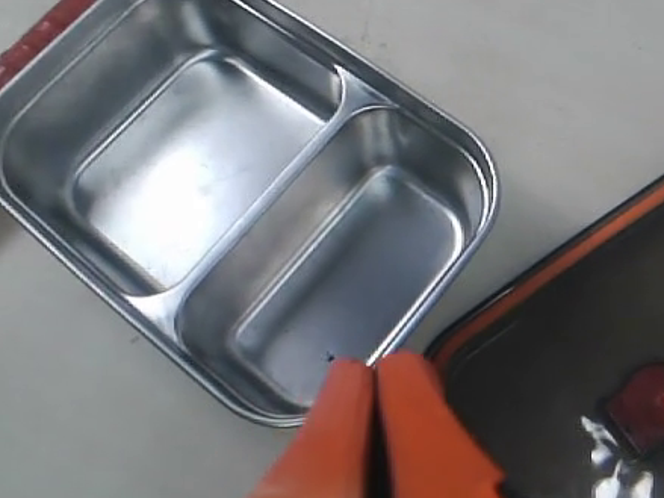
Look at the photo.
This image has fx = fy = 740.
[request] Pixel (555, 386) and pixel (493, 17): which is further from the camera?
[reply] That would be pixel (493, 17).
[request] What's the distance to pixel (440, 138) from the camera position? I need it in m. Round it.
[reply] About 0.34 m from the camera.
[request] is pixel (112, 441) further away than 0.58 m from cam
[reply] No
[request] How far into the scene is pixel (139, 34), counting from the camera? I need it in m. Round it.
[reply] Pixel (139, 34) sits about 0.39 m away.
